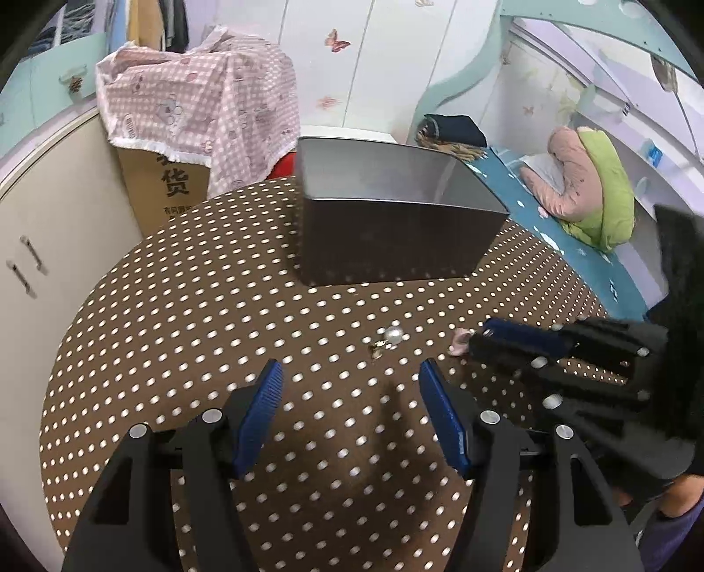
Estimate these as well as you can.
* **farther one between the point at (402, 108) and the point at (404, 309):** The point at (402, 108).
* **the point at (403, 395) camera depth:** 145 mm.
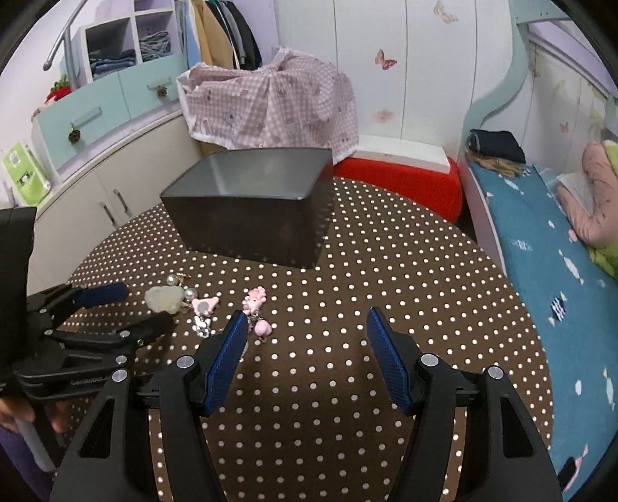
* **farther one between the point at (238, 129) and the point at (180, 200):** The point at (238, 129).
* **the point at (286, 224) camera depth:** 169 mm.
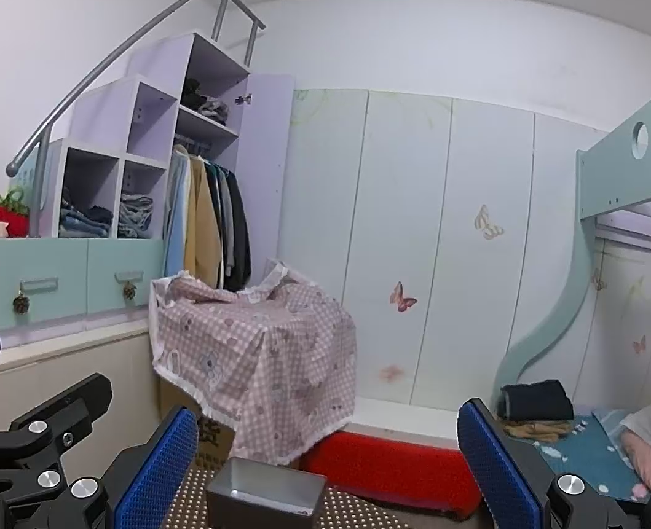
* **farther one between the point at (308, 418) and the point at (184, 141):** The point at (184, 141).
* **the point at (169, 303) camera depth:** 1235 mm.
